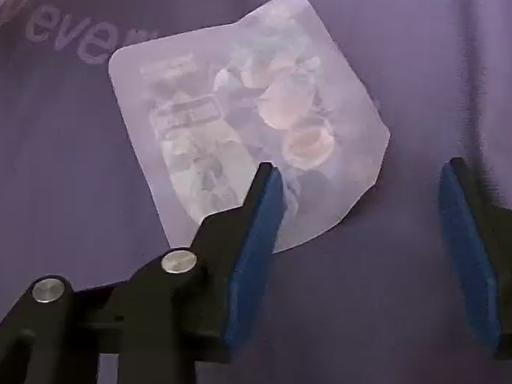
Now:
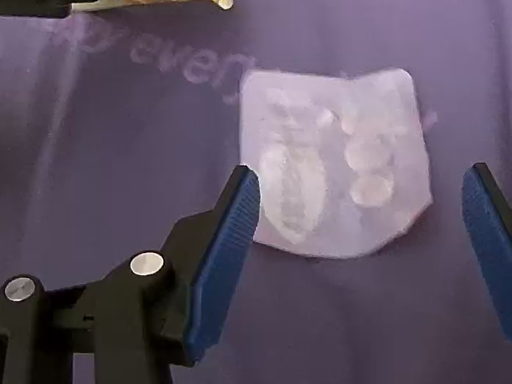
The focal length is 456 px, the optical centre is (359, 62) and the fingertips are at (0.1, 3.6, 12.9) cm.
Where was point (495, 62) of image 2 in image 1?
[460, 26]
